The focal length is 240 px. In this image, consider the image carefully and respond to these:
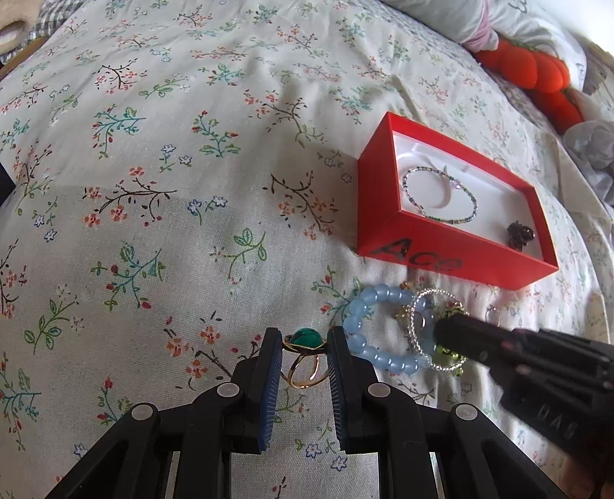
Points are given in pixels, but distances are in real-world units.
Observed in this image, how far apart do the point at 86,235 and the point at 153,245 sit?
0.152ft

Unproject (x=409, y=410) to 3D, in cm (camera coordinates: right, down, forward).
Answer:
(2.8, 4.1, 6.6)

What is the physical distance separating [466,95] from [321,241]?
1.374 ft

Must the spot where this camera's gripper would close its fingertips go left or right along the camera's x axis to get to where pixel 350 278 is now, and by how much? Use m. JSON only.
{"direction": "right", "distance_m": 0.028}

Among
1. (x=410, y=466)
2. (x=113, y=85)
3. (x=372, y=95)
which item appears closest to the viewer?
(x=410, y=466)

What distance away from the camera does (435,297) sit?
199mm

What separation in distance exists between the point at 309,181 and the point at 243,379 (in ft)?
0.490

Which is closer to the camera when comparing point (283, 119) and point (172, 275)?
point (172, 275)

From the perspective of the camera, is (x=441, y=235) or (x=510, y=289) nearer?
(x=441, y=235)

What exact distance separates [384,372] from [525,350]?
0.088 meters

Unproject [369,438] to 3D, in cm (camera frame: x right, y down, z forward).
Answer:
(1.6, 4.6, 6.1)

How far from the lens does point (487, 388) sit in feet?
0.564

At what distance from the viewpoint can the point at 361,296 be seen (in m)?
0.180

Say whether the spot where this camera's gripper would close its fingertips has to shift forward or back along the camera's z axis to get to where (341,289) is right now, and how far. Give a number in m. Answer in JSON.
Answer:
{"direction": "forward", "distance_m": 0.047}

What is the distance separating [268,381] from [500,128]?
0.555 metres

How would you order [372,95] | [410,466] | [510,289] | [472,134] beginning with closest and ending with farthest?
[410,466] < [510,289] < [372,95] < [472,134]

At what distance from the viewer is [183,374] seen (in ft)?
0.417

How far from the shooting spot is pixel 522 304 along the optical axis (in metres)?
0.218

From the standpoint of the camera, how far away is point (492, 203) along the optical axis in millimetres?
208

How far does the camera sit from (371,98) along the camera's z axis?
269mm

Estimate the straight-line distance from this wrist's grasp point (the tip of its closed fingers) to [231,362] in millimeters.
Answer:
46

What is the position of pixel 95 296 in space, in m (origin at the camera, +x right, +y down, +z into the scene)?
(-0.116, 0.021, 0.122)

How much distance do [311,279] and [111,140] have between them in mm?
178

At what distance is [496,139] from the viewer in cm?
39.2

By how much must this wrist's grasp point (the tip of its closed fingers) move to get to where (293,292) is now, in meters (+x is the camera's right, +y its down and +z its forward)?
(-0.008, -0.015, 0.037)

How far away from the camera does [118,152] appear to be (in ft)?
0.513

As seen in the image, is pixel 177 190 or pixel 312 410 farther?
pixel 177 190
